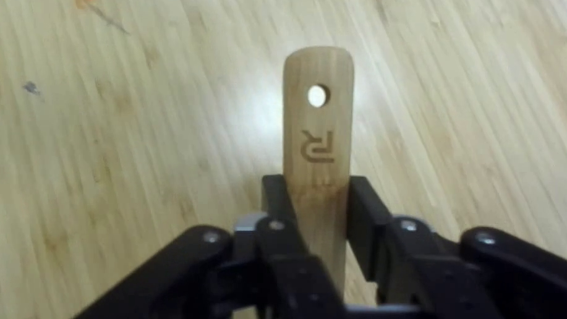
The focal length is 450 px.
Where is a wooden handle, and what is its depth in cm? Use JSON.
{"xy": [318, 68], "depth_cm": 15.3}
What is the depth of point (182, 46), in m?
0.271
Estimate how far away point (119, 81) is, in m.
0.266
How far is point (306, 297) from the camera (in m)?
0.090
